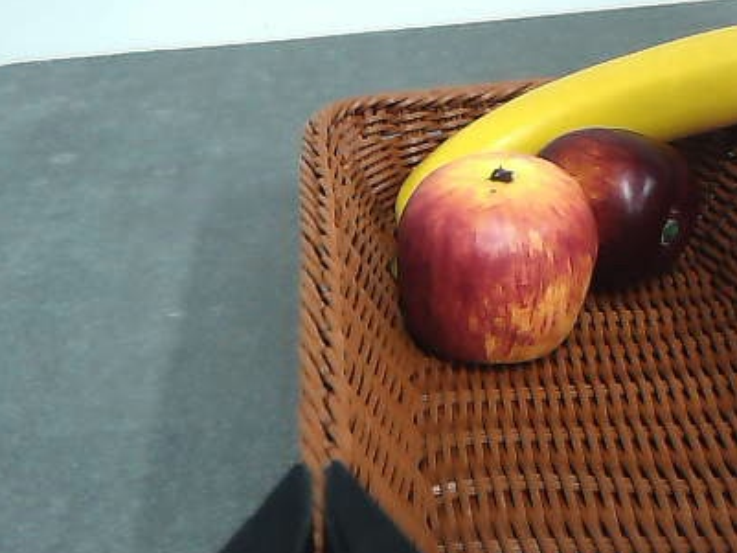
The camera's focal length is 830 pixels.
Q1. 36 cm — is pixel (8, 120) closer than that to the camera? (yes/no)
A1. no

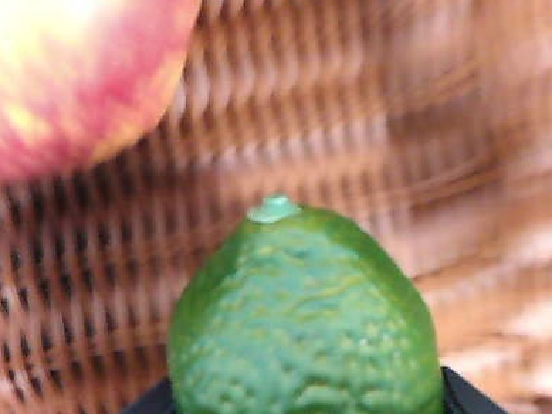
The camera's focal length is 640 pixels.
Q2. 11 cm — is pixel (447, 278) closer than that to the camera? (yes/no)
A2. no

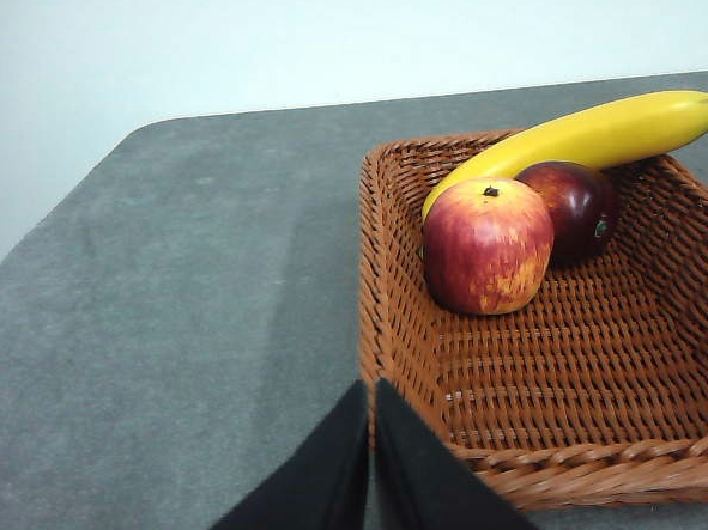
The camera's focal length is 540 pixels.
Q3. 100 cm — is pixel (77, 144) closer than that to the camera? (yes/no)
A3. yes

